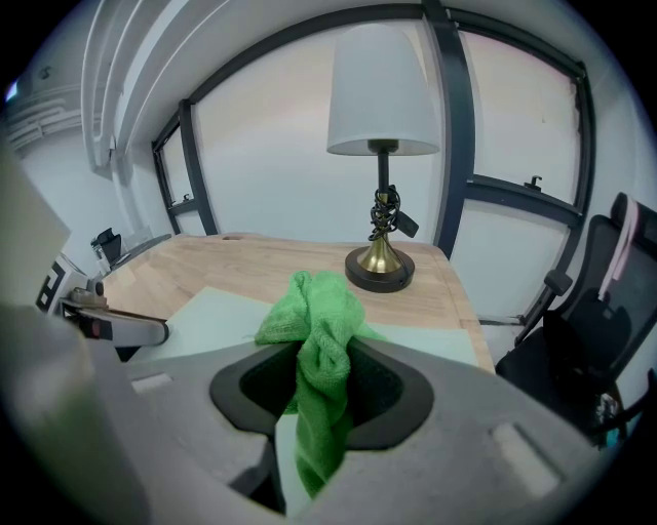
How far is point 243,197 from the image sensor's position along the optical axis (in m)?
0.923

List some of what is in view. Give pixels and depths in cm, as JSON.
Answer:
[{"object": "green cloth", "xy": [319, 339], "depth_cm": 8.5}]

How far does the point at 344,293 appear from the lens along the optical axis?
10.0 cm

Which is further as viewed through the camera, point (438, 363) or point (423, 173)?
point (423, 173)

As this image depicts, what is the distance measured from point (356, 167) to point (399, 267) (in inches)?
22.50

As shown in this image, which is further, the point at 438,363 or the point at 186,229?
the point at 186,229

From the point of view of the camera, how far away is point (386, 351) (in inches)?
2.86

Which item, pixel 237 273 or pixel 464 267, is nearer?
pixel 237 273

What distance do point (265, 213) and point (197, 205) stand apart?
70.4cm

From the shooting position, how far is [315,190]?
751 mm

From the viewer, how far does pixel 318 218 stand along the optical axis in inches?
32.64

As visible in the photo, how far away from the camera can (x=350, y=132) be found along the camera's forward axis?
0.140 metres

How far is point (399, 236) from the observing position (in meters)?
0.715

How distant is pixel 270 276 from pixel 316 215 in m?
0.585

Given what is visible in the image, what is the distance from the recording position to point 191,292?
0.272 m

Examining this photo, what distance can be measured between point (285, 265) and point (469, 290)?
985mm

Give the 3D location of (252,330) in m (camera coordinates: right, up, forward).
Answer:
(-0.072, -0.070, 0.135)

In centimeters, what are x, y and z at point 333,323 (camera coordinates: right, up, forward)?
(0.4, -3.8, 8.8)
